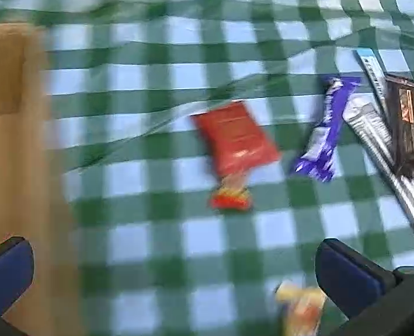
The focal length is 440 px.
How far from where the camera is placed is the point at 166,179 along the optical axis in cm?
37.0

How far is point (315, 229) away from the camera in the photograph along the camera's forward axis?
362 mm

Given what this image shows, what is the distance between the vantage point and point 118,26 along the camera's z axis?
1.419 ft

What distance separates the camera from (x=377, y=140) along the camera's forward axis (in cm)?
40.2

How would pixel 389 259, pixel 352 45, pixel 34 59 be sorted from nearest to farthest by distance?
pixel 34 59
pixel 389 259
pixel 352 45

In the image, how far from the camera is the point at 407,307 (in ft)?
0.26

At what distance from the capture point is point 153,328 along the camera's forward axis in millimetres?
313

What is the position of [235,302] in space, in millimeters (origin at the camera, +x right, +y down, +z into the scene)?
(23, 106, 328)

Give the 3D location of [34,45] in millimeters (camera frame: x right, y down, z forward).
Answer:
(-116, -81, 267)

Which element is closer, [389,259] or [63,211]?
[63,211]

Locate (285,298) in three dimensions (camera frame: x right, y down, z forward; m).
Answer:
(0.063, 0.104, 0.329)

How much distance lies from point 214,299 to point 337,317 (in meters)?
0.10

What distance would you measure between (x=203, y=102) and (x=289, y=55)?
112mm

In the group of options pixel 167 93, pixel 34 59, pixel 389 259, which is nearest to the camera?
pixel 34 59

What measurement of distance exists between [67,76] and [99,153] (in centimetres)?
9.3

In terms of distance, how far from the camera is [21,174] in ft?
1.07

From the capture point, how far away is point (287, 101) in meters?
0.42

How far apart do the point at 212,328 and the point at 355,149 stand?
0.21 meters

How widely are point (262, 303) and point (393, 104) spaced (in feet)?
0.78

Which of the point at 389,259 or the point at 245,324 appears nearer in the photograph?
the point at 245,324

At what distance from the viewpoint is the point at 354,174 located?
1.283ft

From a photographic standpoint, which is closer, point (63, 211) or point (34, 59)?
point (34, 59)

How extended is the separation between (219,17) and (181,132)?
15.0 cm
